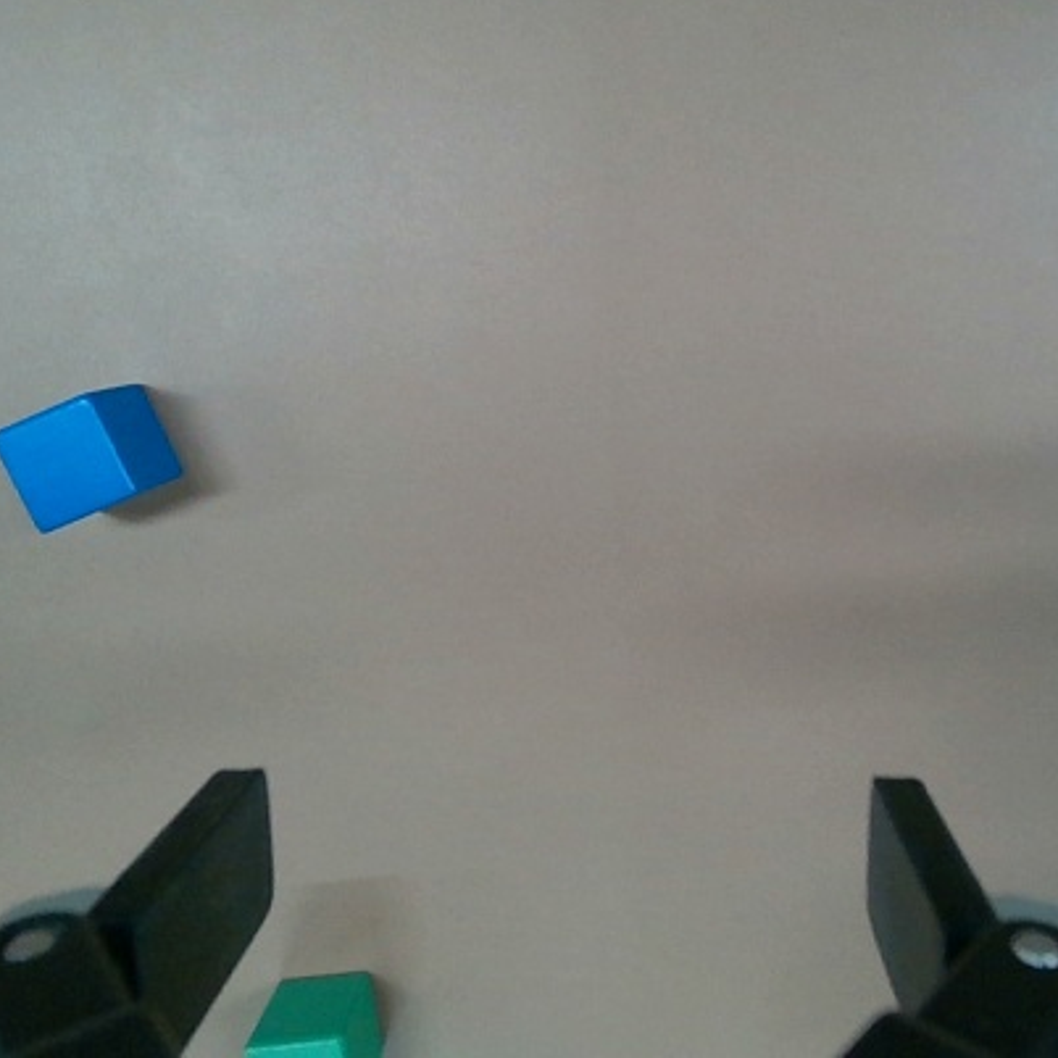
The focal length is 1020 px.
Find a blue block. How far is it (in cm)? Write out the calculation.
Location: (96, 451)
Edge pixels: (65, 404), (108, 506)
Apparent size = √((108 - 65)² + (506 - 404)²) = 111 px
Real size ≈ 4.8 cm
Depth = focal length · real size / apparent size = 1020 · 4.8 / 111 = 44.1 cm
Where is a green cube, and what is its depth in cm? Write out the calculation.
Location: (322, 1017)
Edge pixels: (264, 1014), (377, 1014)
Apparent size = 377 - 264 = 113 px
Real size ≈ 5.6 cm
Depth = focal length · real size / apparent size = 1020 · 5.6 / 113 = 50.5 cm
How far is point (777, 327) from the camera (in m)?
0.49
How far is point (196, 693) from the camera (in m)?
0.51
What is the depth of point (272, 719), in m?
0.52
